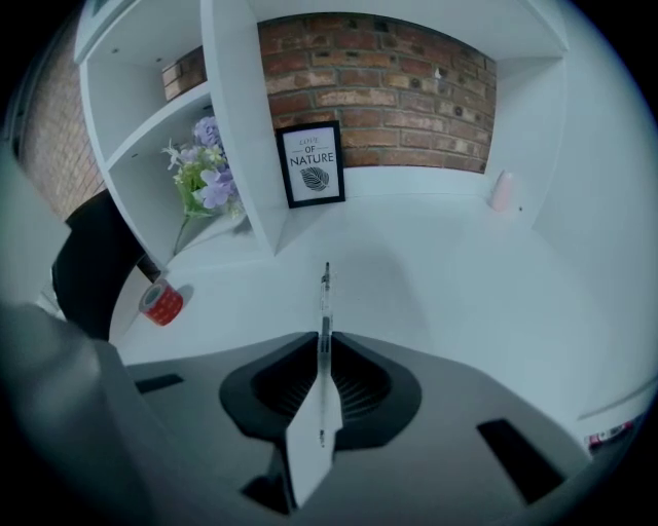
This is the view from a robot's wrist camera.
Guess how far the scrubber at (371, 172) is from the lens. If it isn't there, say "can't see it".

can't see it

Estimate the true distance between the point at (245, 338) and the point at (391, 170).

Approx. 47.8 cm.

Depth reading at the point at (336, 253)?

Approx. 24.4 cm.

